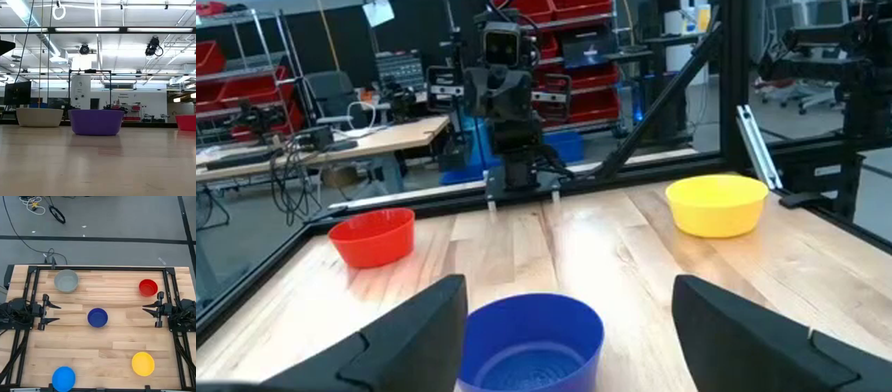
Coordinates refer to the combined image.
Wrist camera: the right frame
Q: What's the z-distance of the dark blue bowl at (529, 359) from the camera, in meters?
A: 0.370 meters from the camera.
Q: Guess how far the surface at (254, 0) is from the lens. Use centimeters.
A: 381.5 centimeters, roughly.
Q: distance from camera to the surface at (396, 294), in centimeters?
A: It's about 51.4 centimeters away.
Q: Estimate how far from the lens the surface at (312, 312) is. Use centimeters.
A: The surface at (312, 312) sits about 50.1 centimeters away.
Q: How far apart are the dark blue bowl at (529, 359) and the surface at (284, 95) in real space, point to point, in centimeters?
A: 370.5 centimeters
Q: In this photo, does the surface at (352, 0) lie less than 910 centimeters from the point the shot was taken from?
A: Yes
